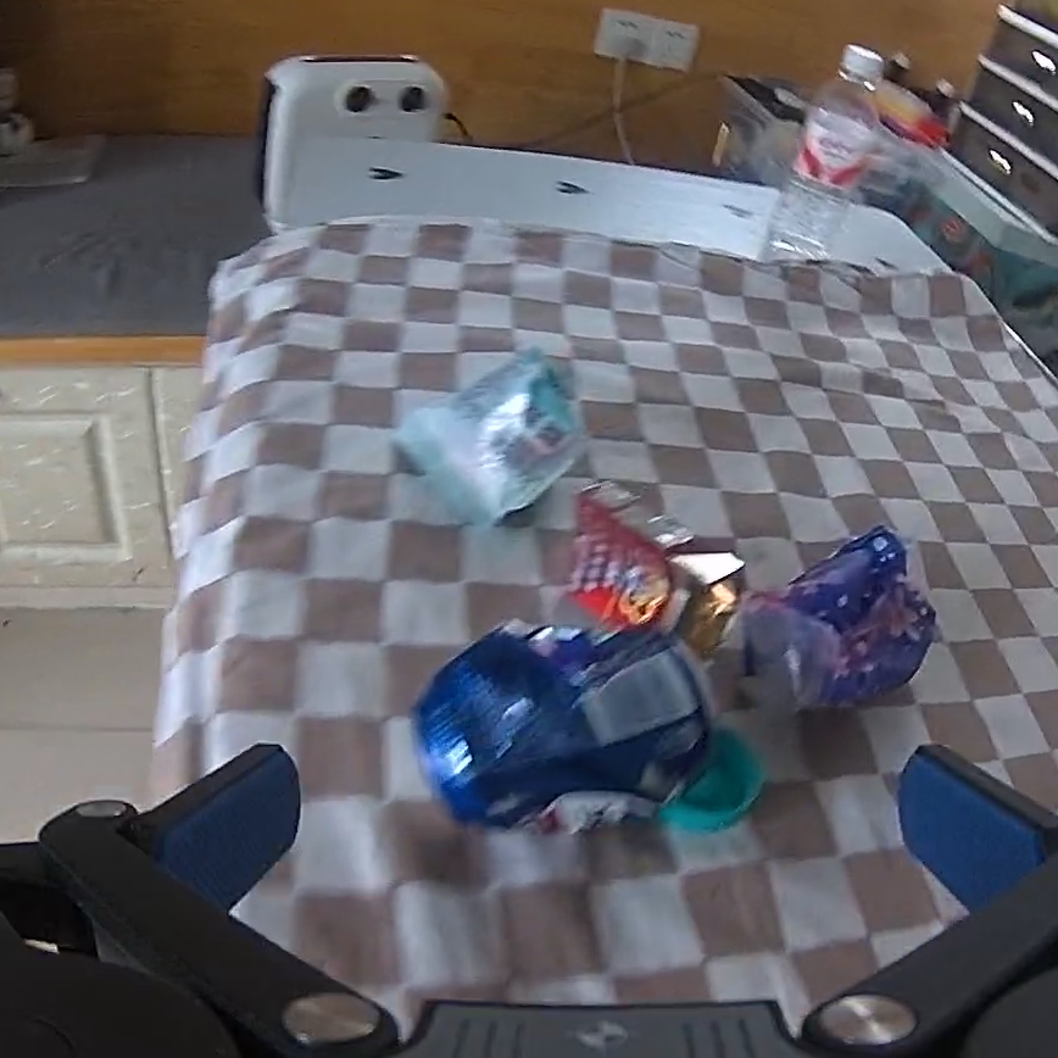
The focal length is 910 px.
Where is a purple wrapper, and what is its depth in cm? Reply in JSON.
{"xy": [840, 629], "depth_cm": 38.8}
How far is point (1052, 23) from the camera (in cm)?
109.3
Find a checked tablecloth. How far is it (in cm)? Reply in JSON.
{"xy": [846, 410], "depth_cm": 63.2}
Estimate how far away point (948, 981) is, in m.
0.064
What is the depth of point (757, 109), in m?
1.307
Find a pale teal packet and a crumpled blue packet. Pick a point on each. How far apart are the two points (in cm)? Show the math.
Pale teal packet: at (499, 434), depth ~ 45.9 cm
Crumpled blue packet: at (560, 727), depth ~ 31.2 cm
Gap in the image plane ~ 12.4 cm
Depth gap = 45.9 - 31.2 = 14.7 cm
Total distance = sqrt(gap in the image plane**2 + depth gap**2) = sqrt(12.4**2 + 14.7**2) = 19.2 cm
